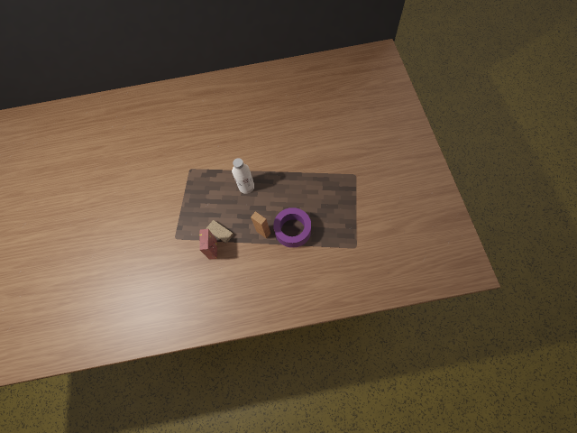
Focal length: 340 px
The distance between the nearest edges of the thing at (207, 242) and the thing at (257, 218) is 12.9 cm.
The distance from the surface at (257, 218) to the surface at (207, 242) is 15.8 cm.
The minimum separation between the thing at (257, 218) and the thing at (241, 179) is 13.0 cm.
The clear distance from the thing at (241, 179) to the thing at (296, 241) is 14.2 cm.
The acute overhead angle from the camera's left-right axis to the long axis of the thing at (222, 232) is 35 degrees.
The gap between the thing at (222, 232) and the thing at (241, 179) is 13.4 cm.
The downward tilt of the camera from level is 67 degrees.
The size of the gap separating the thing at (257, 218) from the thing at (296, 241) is 1.4 cm.
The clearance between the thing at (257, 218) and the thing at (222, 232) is 7.4 cm.
